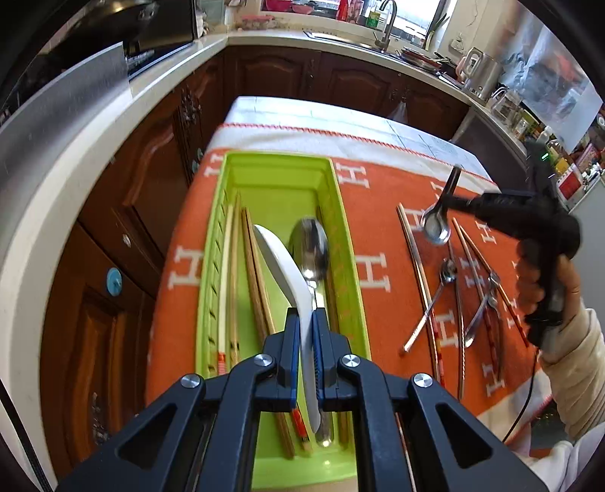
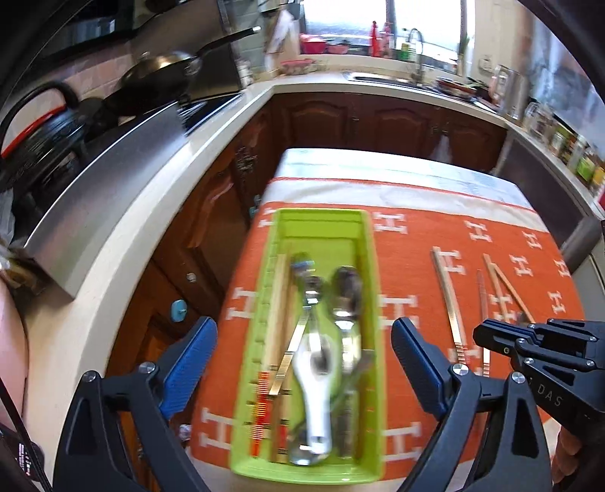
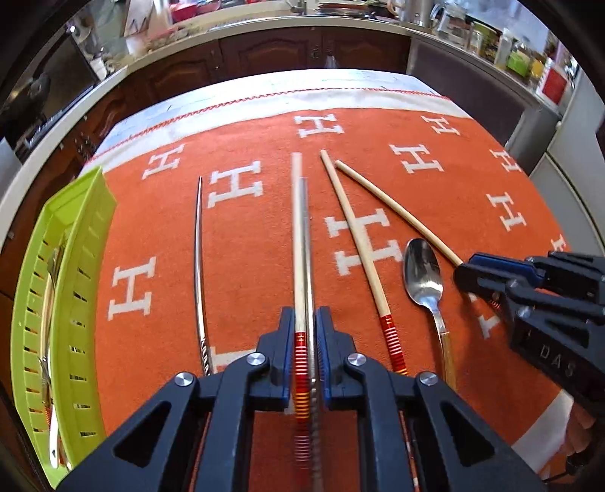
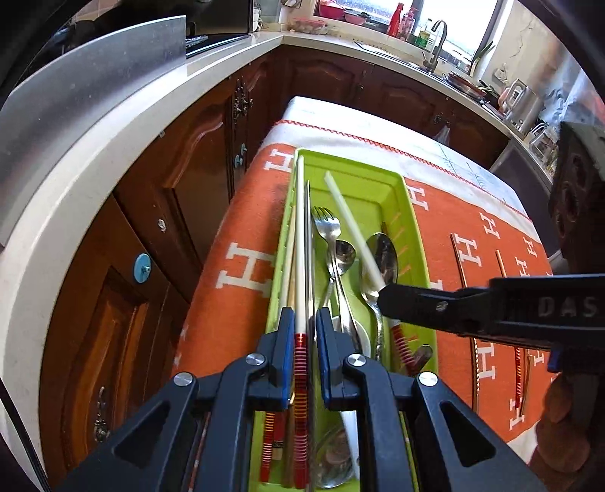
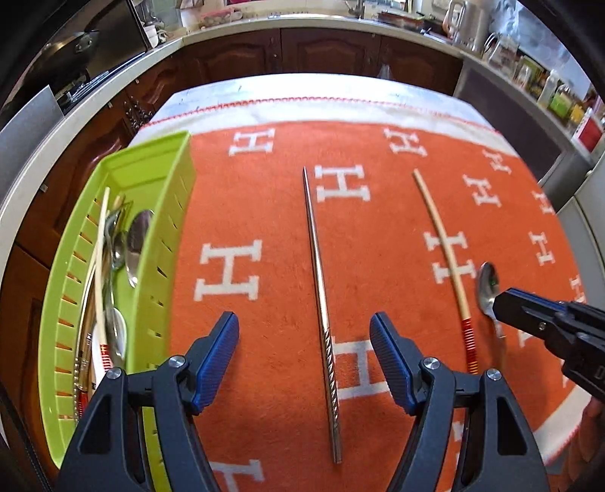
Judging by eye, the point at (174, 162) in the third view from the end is 8.0 inches from the camera.
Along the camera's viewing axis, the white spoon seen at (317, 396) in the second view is 7.1 inches out.
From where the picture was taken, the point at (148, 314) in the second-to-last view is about 10.3 inches away.
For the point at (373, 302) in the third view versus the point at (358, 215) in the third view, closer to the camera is the point at (373, 302) in the third view.
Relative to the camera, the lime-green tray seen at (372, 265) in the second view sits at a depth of 9.3 inches.
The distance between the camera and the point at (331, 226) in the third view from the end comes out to 6.2 inches.
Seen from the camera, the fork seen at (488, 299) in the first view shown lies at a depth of 9.5 inches.
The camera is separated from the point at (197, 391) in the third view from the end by 2.5 inches.
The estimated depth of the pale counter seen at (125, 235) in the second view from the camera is 8.5 inches.
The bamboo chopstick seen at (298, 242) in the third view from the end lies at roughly 5.8 inches from the camera.
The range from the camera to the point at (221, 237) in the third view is 6.1 inches.
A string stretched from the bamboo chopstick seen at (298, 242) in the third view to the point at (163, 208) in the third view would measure 4.9 inches.
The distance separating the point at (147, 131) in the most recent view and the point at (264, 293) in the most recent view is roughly 12.5 inches.
